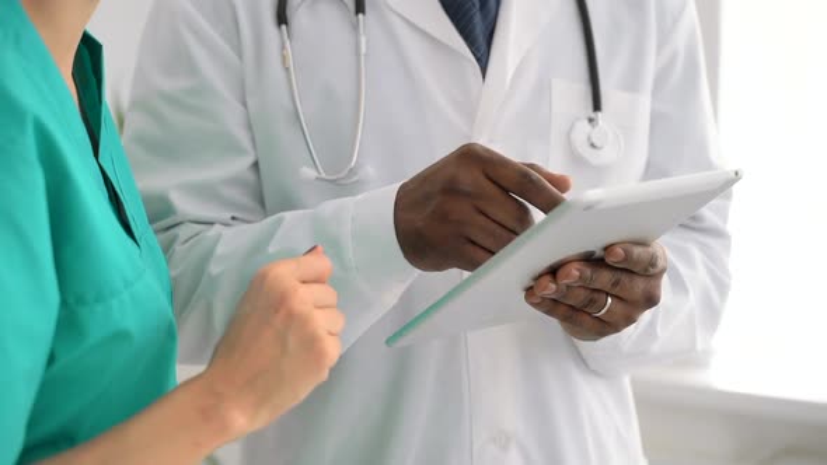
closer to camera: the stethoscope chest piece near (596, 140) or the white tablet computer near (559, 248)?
The white tablet computer is closer to the camera.

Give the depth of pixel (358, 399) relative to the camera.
0.984 m, roughly.

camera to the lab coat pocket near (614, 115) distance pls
The camera is 1.053 m from the lab coat pocket near (614, 115).

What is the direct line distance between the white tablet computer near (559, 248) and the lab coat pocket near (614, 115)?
They're about 0.266 m apart.

